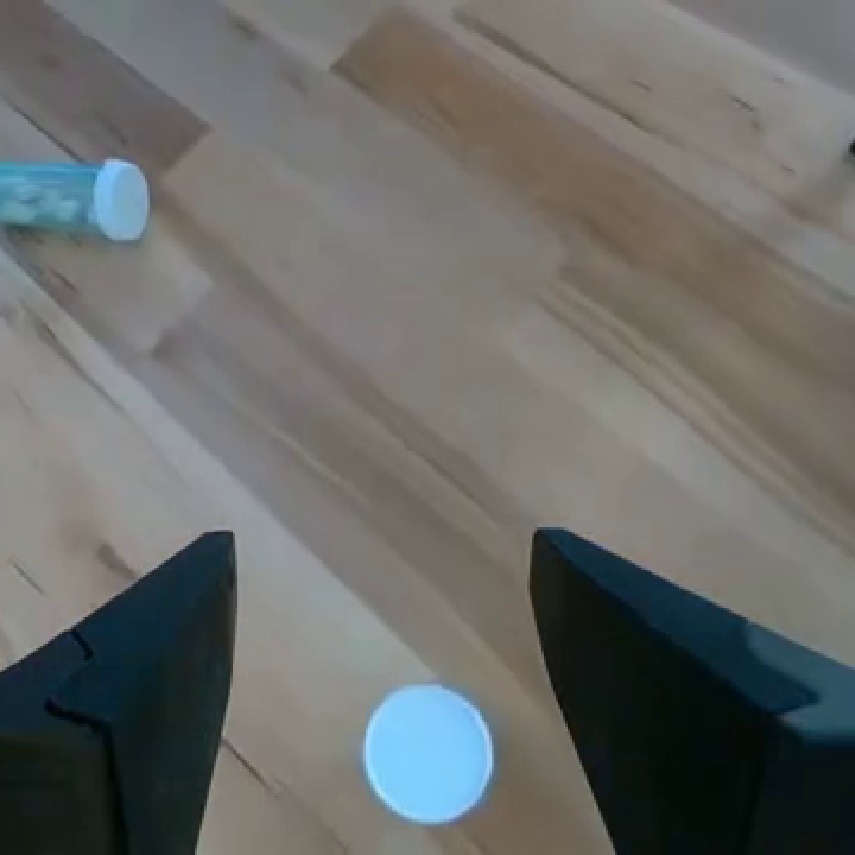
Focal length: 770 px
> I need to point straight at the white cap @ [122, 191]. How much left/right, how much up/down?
0.082 metres to the left; 0.039 metres up
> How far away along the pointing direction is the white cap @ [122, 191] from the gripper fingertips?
around 0.184 metres
